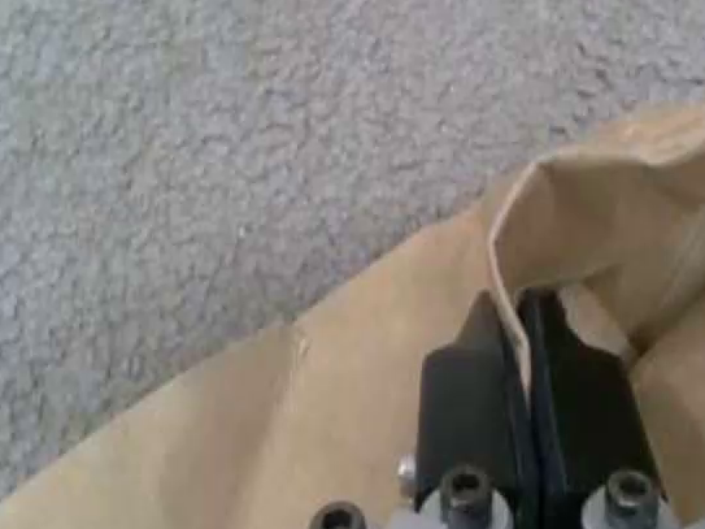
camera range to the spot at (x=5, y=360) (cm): 15.5
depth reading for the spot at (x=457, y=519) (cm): 8.9
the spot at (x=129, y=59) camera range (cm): 18.0
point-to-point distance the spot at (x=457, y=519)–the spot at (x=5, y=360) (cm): 11.3
